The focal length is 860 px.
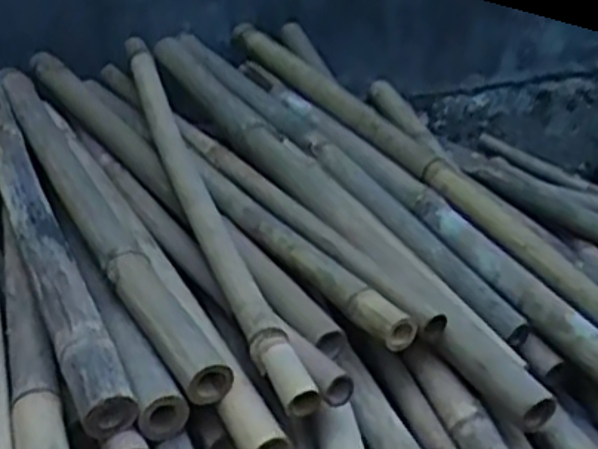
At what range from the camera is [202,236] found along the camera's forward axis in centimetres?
72.4

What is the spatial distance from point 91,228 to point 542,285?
1.291 feet

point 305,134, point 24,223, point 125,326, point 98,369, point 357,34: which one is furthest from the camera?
point 357,34

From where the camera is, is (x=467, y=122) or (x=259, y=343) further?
(x=467, y=122)

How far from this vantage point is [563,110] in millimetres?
1106

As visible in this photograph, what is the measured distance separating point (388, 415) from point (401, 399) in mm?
31

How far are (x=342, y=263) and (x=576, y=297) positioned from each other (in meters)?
0.205

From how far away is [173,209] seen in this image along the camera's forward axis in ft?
2.651

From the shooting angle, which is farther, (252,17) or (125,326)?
(252,17)

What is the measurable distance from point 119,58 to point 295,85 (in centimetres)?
23.3

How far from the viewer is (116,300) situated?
0.689 m

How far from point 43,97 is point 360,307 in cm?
50.3

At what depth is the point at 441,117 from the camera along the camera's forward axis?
1.114 m

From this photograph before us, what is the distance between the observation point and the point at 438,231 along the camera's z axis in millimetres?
779

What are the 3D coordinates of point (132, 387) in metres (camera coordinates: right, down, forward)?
(-0.113, 0.110, 0.586)

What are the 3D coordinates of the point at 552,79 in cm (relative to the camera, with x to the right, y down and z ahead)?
(32.7, -18.7, 109.0)

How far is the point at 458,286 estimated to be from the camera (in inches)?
28.99

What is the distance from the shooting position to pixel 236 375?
0.618 metres

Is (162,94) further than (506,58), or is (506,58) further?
(506,58)

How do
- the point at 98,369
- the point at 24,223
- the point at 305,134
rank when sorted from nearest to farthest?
the point at 98,369 → the point at 24,223 → the point at 305,134

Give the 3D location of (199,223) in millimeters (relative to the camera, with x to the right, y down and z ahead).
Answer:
(-85, -1, 733)

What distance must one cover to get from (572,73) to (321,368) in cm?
60.1

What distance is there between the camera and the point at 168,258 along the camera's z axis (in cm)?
74.3
